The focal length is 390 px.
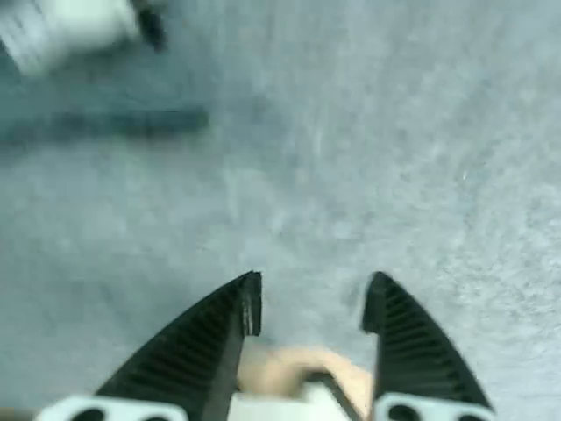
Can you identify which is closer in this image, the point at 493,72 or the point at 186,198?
the point at 493,72

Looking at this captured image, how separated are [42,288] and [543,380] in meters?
0.247

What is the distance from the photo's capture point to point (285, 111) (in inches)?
5.64

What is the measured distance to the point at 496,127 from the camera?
143 mm

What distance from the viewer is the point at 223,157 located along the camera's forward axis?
152 mm

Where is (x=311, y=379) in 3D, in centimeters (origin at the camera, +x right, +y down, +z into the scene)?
(1.1, 8.4, 19.8)

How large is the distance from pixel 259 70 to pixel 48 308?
0.493 feet

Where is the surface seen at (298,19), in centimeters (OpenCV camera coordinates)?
(0.3, -6.2, 12.8)

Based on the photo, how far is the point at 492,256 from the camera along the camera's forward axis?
168mm

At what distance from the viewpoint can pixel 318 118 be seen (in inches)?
5.67

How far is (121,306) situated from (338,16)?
6.12 inches

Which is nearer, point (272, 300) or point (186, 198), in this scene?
point (186, 198)

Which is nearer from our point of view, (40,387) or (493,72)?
(493,72)

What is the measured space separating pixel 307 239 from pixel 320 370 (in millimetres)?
76

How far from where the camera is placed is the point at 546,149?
14.7 cm

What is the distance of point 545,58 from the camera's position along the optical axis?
132 millimetres

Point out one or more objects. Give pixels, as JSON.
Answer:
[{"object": "cable", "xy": [106, 123]}]

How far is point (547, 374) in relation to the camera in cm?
19.6
